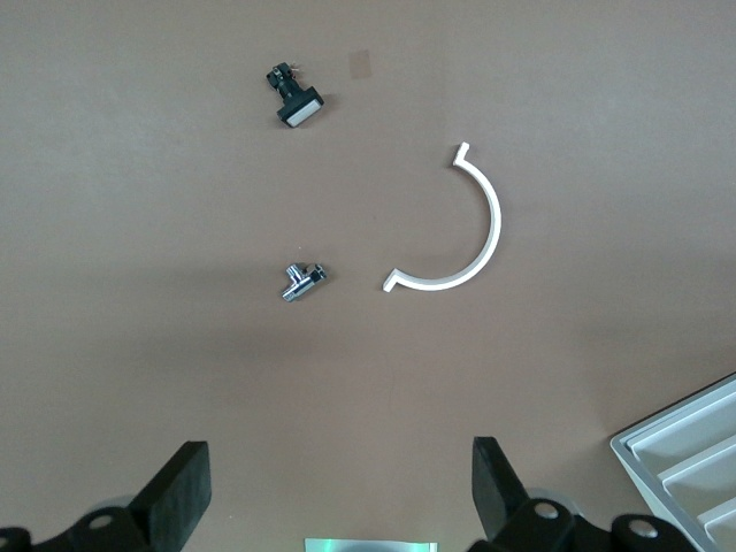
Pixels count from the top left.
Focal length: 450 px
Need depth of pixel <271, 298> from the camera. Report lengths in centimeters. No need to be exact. 57 cm
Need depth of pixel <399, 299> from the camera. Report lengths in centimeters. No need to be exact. 56 cm
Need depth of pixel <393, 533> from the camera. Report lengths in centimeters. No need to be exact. 64 cm
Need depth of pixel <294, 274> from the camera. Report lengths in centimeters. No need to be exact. 55 cm
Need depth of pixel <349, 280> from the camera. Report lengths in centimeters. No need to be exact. 56 cm
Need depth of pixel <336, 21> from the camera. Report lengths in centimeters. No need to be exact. 50 cm
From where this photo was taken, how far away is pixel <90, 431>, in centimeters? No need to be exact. 63 cm
